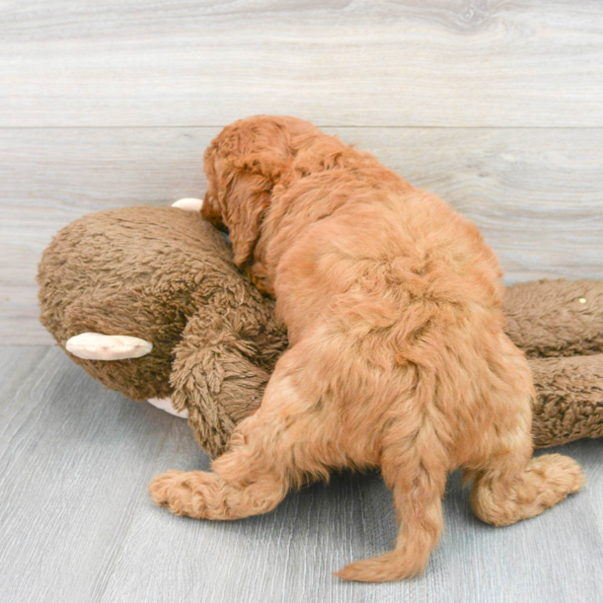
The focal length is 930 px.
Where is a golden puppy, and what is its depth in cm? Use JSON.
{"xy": [367, 345], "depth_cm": 63.0}
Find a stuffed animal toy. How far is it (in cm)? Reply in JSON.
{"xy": [233, 342], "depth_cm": 73.2}
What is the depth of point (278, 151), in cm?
73.1
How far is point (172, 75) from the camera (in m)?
0.805
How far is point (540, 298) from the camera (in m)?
0.839
